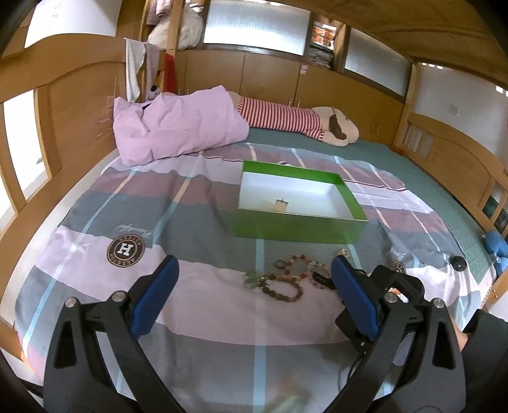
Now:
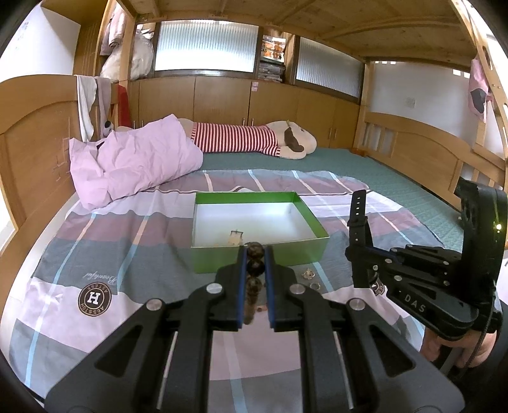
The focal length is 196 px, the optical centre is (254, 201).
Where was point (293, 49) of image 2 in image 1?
[344, 38]
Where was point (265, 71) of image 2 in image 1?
[314, 56]
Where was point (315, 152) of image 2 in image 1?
[356, 143]
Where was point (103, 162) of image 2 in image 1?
[148, 122]
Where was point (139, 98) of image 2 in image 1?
[186, 68]
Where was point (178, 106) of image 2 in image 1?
[225, 79]
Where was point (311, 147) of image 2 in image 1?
[354, 137]
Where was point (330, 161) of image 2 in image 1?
[370, 154]
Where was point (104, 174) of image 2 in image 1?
[149, 134]
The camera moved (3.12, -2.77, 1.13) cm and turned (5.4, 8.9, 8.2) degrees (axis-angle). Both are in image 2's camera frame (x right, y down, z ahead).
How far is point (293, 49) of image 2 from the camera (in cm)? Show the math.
Match in image 1: (344, 38)
Lens distortion: too large to triangulate
Estimated depth ≈ 112.4 cm
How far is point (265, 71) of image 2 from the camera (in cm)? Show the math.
Match in image 1: (314, 56)
Lens distortion: too large to triangulate
Estimated depth ≈ 134.9 cm
